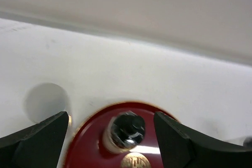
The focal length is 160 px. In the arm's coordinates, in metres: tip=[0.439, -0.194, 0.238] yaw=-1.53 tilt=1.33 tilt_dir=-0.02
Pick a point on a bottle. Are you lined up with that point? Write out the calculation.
Bottle: at (124, 130)
Going straight down, the gripper lands at: (88, 149)
Gap right in the picture ≈ 0.045 m
Gap up in the picture ≈ 0.013 m
Picture right, in the arm's axes = (cos(yaw), sin(yaw)) = (cos(-1.53), sin(-1.53)) = (0.041, -0.999)
Picture up, in the arm's axes = (-sin(yaw), cos(yaw)) = (0.999, 0.041)
Move = gap right × picture right + gap up × picture up = 0.045 × (0.041, -0.999) + 0.013 × (0.999, 0.041) = (0.015, -0.044) m
Goal = tip + move = (0.439, -0.194) + (0.015, -0.044) = (0.454, -0.238) m
Length of the move = √(0.015² + (-0.044)²) = 0.046 m
Lined up (within 0.02 m)? 0.046 ≥ 0.02, so no
